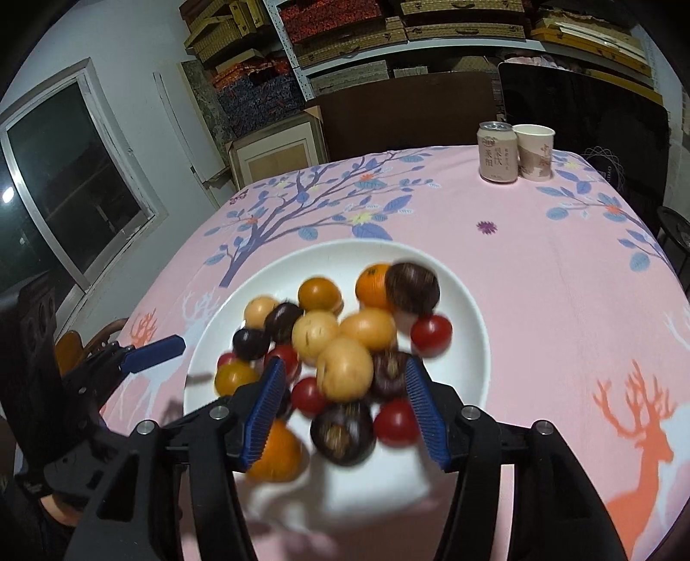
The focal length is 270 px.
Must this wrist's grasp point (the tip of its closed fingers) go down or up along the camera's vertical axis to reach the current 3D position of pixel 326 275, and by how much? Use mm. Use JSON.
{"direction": "up", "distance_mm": 57}

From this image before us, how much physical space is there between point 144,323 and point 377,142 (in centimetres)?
119.4

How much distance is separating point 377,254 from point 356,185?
9.68 inches

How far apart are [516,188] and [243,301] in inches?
16.03

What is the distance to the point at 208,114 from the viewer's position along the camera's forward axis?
1.197 meters

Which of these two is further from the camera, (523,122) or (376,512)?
(523,122)

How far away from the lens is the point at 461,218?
0.306 m

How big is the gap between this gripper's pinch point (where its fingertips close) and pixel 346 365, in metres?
0.025

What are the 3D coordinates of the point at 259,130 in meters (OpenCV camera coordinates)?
(-0.500, -0.934, 1.246)

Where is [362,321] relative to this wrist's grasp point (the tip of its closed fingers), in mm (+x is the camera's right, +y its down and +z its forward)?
(9, -18, 56)

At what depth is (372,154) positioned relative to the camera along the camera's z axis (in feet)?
1.743

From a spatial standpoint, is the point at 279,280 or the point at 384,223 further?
the point at 384,223

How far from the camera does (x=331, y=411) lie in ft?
0.530

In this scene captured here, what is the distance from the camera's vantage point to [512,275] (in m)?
0.224

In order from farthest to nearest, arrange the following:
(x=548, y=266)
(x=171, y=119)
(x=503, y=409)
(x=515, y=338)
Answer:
1. (x=171, y=119)
2. (x=548, y=266)
3. (x=515, y=338)
4. (x=503, y=409)

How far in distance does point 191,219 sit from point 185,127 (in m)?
0.562

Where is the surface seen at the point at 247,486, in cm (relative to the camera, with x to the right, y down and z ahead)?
(-7.3, 14.1, 14.7)

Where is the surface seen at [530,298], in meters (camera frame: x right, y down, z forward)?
(0.167, 0.004, 0.201)

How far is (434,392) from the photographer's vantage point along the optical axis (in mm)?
91

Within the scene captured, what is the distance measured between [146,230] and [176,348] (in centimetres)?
131.9

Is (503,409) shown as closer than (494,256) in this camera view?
Yes

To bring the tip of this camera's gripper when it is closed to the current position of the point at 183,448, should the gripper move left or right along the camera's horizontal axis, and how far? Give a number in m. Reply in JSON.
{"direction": "left", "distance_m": 0.053}

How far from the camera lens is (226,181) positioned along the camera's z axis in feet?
4.802

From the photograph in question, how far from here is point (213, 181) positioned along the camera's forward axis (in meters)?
1.375

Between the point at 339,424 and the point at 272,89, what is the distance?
1.611 m

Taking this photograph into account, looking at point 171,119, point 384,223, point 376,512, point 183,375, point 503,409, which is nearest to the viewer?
point 376,512

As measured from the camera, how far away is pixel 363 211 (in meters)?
0.380
